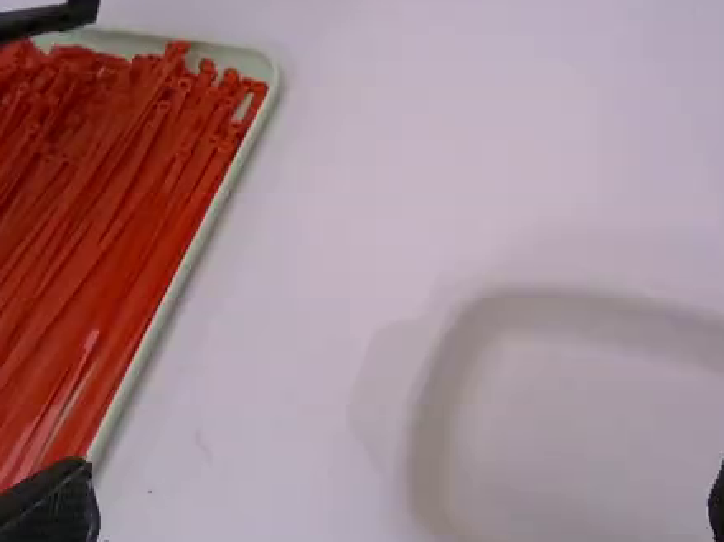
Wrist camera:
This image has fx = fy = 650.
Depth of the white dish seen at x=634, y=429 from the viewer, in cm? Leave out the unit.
29.5
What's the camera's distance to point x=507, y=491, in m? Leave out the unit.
0.296
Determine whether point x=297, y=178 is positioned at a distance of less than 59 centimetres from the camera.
yes
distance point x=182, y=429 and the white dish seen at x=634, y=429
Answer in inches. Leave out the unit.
8.9
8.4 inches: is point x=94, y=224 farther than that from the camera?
yes
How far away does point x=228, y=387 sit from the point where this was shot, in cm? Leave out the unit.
35.0
